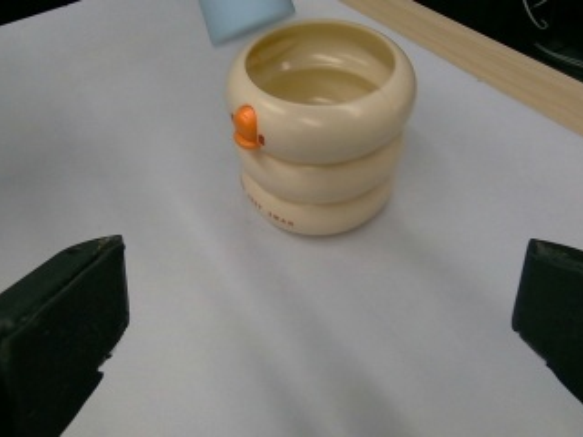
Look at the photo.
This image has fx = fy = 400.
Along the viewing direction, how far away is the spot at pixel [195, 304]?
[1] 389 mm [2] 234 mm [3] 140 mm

[2]

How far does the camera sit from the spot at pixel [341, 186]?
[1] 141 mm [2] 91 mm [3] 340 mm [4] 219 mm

[4]

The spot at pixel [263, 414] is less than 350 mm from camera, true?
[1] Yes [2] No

[1]

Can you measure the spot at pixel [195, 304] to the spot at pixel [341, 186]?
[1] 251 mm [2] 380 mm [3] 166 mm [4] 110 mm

[4]

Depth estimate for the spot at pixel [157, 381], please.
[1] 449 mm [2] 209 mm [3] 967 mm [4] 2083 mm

[2]

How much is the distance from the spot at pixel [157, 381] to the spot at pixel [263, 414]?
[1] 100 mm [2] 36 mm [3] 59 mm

[3]

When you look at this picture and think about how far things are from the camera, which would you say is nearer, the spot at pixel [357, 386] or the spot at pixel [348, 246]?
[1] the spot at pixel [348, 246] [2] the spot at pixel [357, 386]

[2]

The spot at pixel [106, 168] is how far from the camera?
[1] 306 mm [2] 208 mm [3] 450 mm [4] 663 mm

[1]

